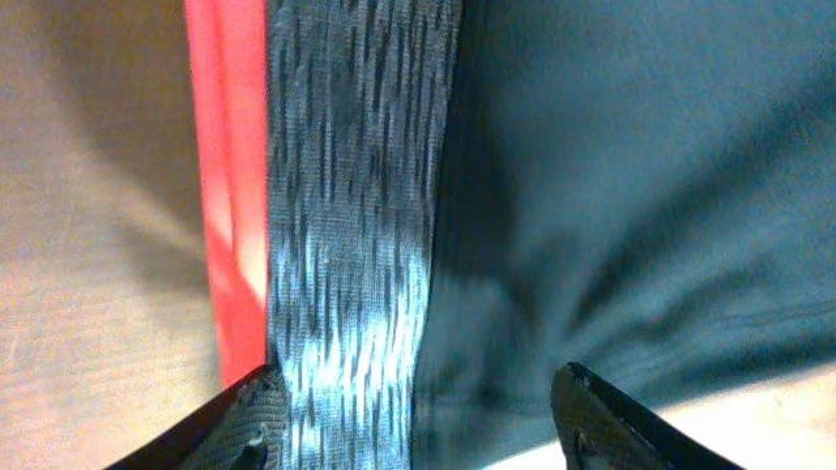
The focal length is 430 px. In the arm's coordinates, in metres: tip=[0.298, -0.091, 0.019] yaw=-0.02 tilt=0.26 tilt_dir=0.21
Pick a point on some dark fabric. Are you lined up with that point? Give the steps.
Dark fabric: pixel (634, 255)
Spot straight below the gripper: (395, 322)
Offset right in the picture ~ 0.079 m
Offset up in the picture ~ 0.011 m
Picture right, in the arm's axes = (cos(yaw), sin(yaw)) = (cos(-0.02), sin(-0.02)) = (1.000, -0.020)
Picture up, in the arm's axes = (-sin(yaw), cos(yaw)) = (0.020, 1.000)
Move = offset right * picture right + offset up * picture up = 0.079 * (1.000, -0.020) + 0.011 * (0.020, 1.000) = (0.079, 0.009) m
Goal = tip + move = (0.298, -0.091) + (0.079, 0.009) = (0.377, -0.082) m
Length of the move = sqrt(0.079**2 + 0.009**2) = 0.080 m
Lined up (within 0.02 m)? 0.080 >= 0.02, so no
